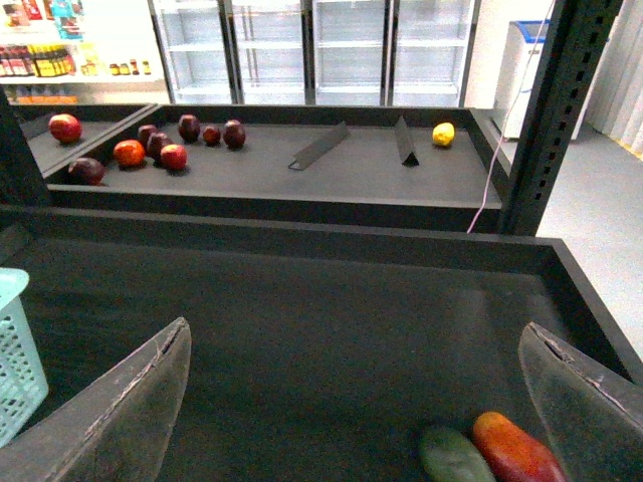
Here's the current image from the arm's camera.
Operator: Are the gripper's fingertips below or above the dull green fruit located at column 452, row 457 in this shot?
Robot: In the shot, the gripper's fingertips are above the dull green fruit located at column 452, row 457.
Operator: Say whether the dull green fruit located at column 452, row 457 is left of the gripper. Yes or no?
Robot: no
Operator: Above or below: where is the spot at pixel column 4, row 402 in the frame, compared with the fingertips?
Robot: The spot at pixel column 4, row 402 appears below the fingertips in the frame.
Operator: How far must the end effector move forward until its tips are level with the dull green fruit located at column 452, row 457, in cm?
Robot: 19.0 centimetres ahead.
